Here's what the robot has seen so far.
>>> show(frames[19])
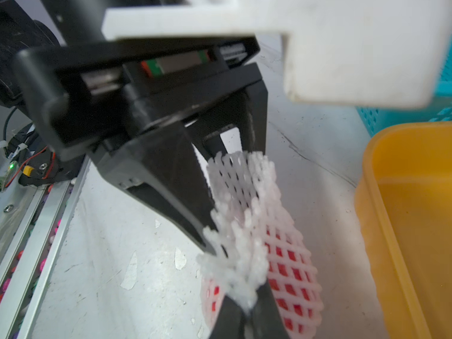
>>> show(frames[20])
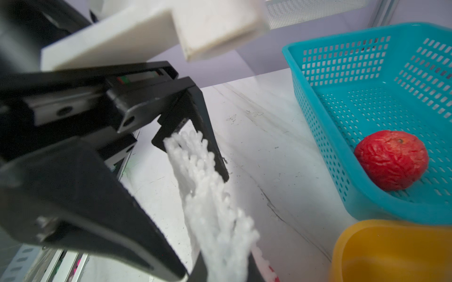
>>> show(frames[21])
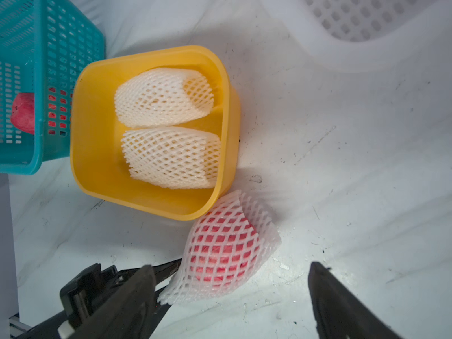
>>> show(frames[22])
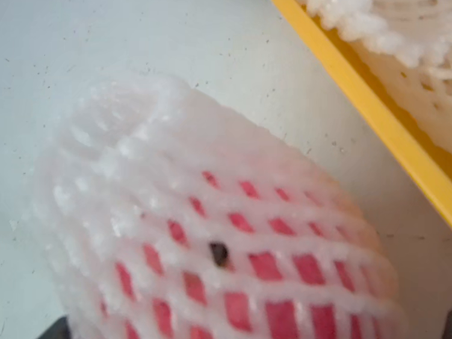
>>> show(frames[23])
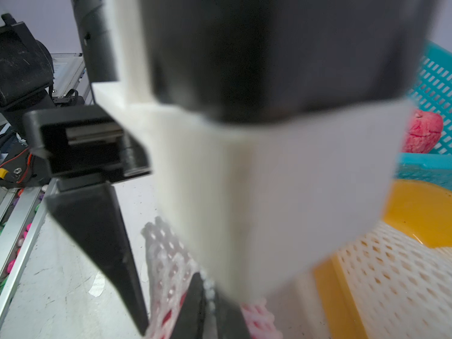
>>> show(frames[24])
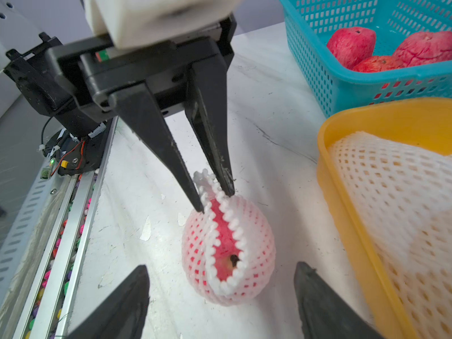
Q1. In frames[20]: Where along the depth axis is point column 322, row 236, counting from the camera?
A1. 0.194 metres

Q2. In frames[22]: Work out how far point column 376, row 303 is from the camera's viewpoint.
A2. 0.085 metres

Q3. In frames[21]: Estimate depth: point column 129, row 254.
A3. 0.327 metres

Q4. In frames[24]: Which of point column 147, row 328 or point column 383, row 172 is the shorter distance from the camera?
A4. Point column 383, row 172

